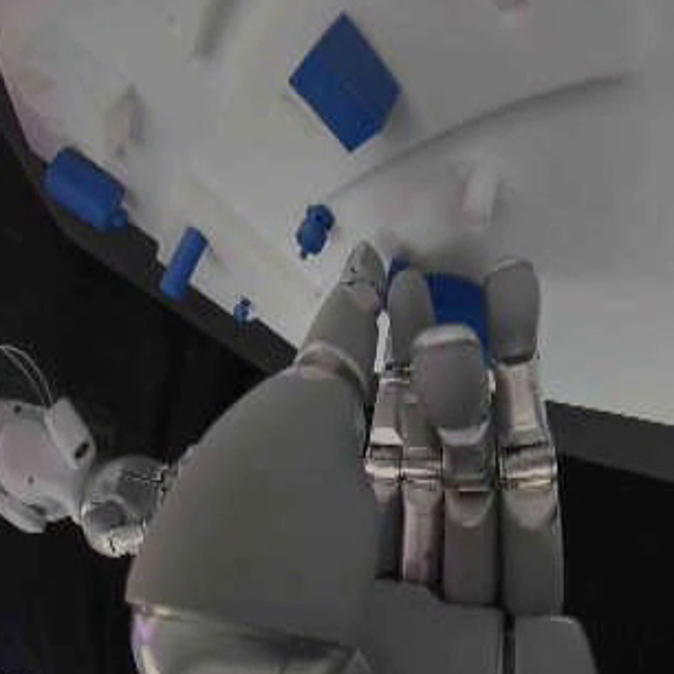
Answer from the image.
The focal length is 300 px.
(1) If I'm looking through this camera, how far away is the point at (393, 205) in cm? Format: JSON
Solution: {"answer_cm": 11.6}
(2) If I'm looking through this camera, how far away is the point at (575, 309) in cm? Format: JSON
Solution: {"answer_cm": 10.1}
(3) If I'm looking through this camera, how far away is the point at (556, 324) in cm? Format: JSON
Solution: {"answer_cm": 11.4}
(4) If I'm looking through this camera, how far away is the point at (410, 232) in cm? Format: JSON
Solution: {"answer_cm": 12.3}
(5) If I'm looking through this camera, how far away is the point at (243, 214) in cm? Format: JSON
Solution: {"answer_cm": 16.8}
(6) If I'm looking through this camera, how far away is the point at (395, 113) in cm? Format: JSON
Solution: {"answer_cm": 7.8}
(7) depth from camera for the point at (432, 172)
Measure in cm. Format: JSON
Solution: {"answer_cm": 9.4}
